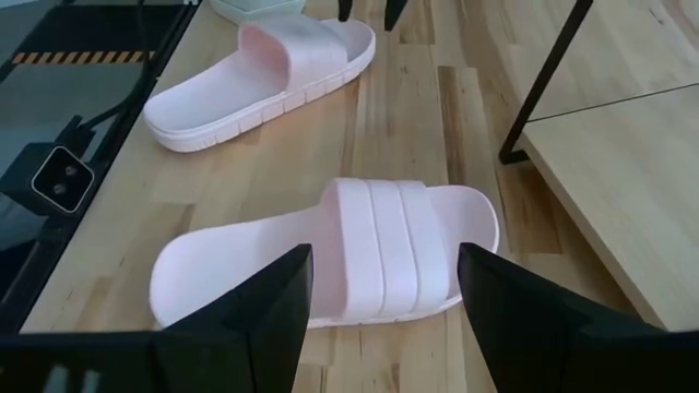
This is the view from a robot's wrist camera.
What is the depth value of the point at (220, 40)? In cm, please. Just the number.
44.4
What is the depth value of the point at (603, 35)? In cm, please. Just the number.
44.3
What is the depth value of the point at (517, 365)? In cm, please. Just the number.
7.5
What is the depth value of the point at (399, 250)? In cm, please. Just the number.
22.9
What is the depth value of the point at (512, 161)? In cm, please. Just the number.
33.0
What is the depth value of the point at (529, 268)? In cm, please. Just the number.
27.6
